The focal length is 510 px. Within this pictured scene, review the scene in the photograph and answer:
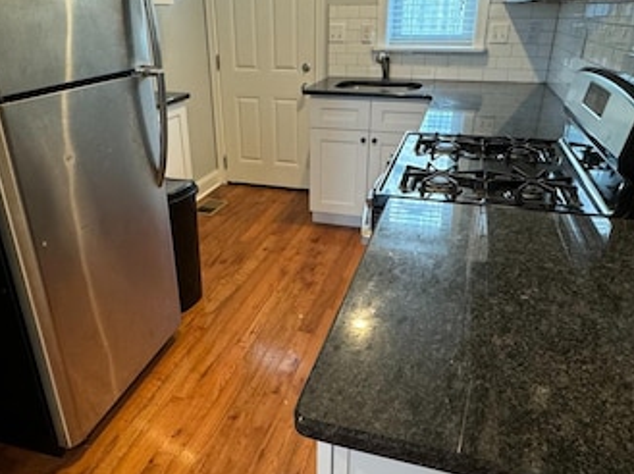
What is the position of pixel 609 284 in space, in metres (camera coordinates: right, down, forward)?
(0.54, 0.09, 0.97)

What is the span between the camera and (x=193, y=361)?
7.02 ft

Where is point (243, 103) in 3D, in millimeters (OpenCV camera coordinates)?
(-580, -1046, 3939)

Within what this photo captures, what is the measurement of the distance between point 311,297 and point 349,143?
1.09m

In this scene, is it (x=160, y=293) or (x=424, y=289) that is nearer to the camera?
(x=424, y=289)

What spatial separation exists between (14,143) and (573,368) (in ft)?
4.28

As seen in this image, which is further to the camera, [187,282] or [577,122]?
[187,282]

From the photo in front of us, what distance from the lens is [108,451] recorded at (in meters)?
1.71

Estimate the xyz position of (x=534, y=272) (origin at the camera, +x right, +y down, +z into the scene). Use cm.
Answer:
(42, 7, 100)

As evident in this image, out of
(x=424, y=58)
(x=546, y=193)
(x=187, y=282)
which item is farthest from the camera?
(x=424, y=58)

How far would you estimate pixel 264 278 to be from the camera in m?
2.81

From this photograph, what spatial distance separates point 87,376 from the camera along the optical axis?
1.64 metres

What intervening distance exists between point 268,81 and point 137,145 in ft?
7.42

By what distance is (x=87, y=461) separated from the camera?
5.48 feet

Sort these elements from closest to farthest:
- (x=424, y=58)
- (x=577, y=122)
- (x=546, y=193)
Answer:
(x=546, y=193)
(x=577, y=122)
(x=424, y=58)

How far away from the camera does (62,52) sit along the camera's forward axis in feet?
4.48

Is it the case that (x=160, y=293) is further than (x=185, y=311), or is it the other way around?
(x=185, y=311)

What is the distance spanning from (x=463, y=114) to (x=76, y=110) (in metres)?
1.70

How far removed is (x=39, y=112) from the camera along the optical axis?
1.31m

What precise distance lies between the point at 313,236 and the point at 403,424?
270cm

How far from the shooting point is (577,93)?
184 cm

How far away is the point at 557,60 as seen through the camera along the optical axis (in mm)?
2962

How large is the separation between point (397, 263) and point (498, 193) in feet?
1.72
